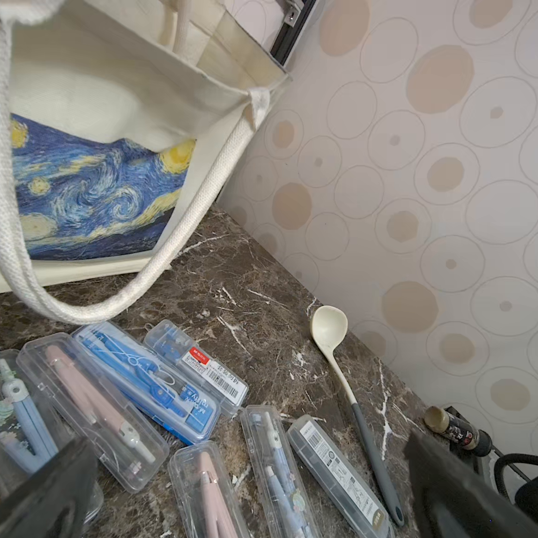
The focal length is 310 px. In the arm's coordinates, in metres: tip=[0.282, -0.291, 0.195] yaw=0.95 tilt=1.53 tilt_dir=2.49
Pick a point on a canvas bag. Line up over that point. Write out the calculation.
Canvas bag: at (97, 59)
Where the gripper would land: below the image
Offset right in the image ≈ -0.127 m
Offset up in the image ≈ 0.156 m
Image right, in the arm's axes = (cos(yaw), sin(yaw)) = (cos(0.95), sin(0.95)) = (0.582, 0.813)
Image up, in the arm's axes = (-sin(yaw), cos(yaw)) = (-0.813, 0.582)
Move = offset right · image right + offset up · image up = -0.127 · (0.582, 0.813) + 0.156 · (-0.813, 0.582) = (-0.201, -0.012) m
Goal = tip + move = (0.282, -0.291) + (-0.201, -0.012) = (0.081, -0.303) m
Distance to move = √((-0.201)² + (-0.012)²) = 0.201 m
Lined up before moving (within 0.02 m)? 0.201 ≥ 0.02, so no
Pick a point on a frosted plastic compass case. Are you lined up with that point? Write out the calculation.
Frosted plastic compass case: at (103, 417)
Where the gripper would land: below the image
Offset right in the image ≈ -0.041 m
Offset up in the image ≈ 0.106 m
Image right, in the arm's axes = (cos(yaw), sin(yaw)) = (cos(0.95), sin(0.95)) = (0.582, 0.813)
Image up, in the arm's axes = (-sin(yaw), cos(yaw)) = (-0.813, 0.582)
Move = offset right · image right + offset up · image up = -0.041 · (0.582, 0.813) + 0.106 · (-0.813, 0.582) = (-0.110, 0.028) m
Goal = tip + move = (0.282, -0.291) + (-0.110, 0.028) = (0.172, -0.263) m
Distance to move = √((-0.110)² + 0.028²) = 0.114 m
Lined up (within 0.02 m)? 0.114 ≥ 0.02, so no
